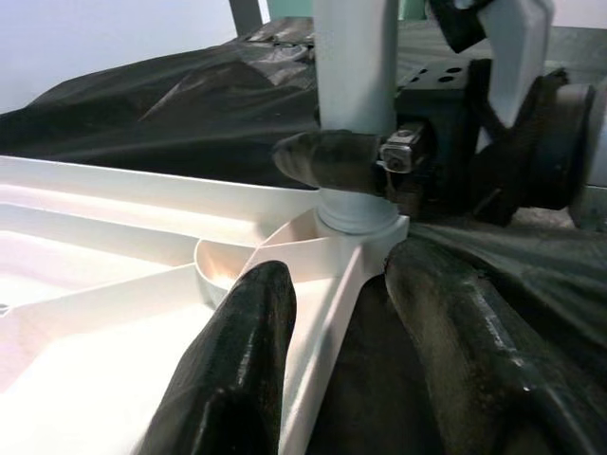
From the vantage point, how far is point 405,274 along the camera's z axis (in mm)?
89

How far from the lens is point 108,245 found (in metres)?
0.248

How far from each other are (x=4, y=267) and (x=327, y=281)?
0.219 meters

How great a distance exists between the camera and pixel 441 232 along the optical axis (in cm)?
22.7

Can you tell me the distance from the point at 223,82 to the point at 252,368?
1.432 feet

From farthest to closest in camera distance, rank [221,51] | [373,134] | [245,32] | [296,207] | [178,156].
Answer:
[245,32] > [221,51] > [178,156] > [296,207] > [373,134]

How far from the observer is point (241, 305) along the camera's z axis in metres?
0.072

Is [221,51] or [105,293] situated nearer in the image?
[105,293]

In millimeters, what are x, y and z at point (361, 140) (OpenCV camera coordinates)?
(23, -37, 169)

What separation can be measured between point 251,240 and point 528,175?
16.0 centimetres

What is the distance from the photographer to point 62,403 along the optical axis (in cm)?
17.1

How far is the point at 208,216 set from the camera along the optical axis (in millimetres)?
267

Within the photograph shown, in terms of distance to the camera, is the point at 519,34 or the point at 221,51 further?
the point at 221,51

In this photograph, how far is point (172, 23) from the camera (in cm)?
57.7

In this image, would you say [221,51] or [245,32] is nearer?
[221,51]

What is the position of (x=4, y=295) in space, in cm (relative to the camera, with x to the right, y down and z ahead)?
(-18.5, 4.2, 23.2)

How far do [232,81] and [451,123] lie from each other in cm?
35.7

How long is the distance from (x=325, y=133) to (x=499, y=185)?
0.259 ft

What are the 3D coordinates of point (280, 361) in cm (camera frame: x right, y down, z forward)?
(-0.6, 2.6, 7.4)

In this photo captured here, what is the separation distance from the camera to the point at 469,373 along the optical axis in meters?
0.061

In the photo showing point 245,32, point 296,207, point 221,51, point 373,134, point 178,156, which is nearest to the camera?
point 373,134

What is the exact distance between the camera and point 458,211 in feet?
0.561

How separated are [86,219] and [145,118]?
0.598 ft
